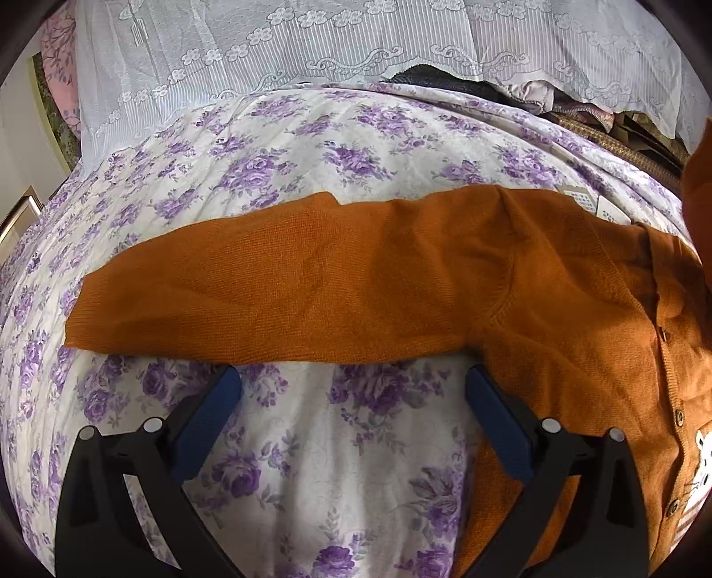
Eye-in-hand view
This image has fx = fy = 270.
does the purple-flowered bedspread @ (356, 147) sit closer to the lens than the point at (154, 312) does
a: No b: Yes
a
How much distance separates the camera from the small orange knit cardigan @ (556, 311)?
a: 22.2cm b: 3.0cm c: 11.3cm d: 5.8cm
c
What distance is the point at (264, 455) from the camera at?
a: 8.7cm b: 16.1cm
a
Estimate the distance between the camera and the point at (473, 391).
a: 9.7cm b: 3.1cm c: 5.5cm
a
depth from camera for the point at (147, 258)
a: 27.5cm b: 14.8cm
b
